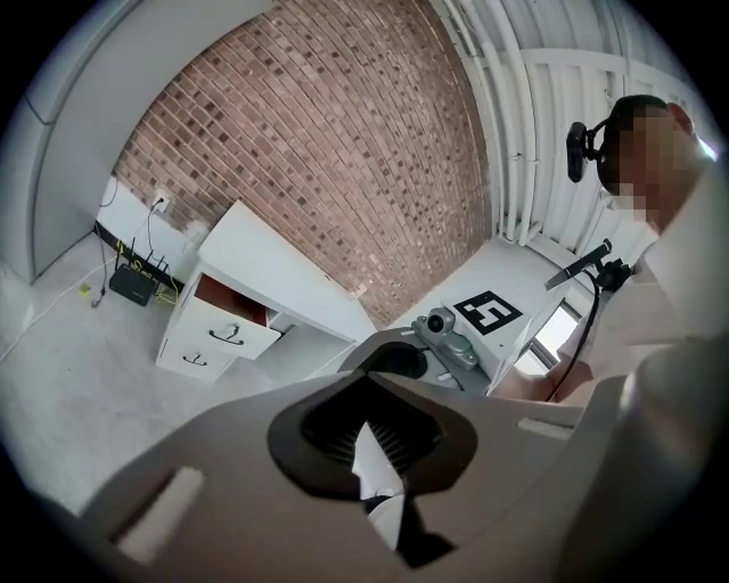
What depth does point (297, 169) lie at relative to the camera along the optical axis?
808 millimetres

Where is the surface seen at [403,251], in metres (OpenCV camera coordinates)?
(0.359, -0.354, 1.512)

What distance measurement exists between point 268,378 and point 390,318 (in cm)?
149.1

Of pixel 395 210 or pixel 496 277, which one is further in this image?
pixel 496 277

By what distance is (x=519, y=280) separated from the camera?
1.60 meters

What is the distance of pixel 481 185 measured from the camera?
1369 millimetres

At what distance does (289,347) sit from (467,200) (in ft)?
6.90

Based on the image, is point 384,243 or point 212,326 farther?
point 384,243

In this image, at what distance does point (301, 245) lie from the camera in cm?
110.0

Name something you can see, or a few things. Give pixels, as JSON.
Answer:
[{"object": "open drawer", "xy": [231, 311]}]

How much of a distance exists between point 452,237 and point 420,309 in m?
0.95

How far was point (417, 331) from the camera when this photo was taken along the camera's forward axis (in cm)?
18.2

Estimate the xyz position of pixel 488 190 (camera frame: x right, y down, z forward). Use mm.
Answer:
(1322, -1062, 1449)

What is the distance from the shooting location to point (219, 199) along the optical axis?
714mm

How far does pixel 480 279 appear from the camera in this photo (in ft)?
6.15

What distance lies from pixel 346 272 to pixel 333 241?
0.996 feet

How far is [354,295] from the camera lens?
4.275ft

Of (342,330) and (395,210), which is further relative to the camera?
(395,210)
